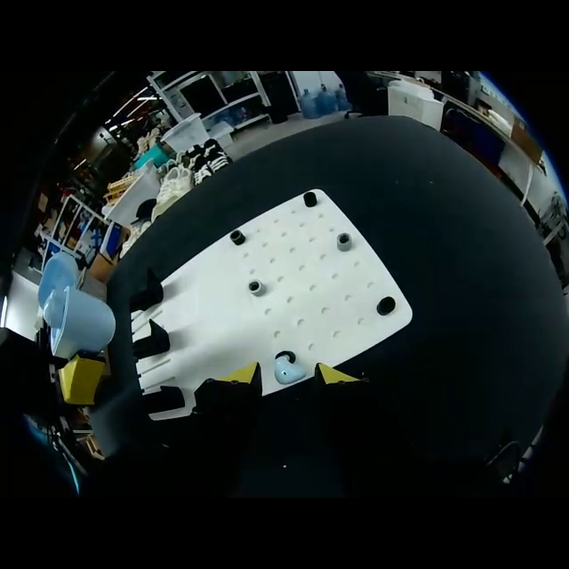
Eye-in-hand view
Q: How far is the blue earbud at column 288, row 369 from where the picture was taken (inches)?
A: 4 inches
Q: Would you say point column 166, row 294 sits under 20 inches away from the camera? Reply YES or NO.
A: YES
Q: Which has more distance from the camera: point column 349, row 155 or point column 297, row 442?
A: Point column 349, row 155
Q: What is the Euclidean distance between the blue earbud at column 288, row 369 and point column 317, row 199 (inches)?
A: 6 inches
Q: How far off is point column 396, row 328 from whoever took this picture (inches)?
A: 5 inches
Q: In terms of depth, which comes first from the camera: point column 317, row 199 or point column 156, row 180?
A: Point column 317, row 199
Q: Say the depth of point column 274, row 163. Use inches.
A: 9 inches
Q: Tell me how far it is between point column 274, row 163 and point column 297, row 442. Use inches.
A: 13 inches
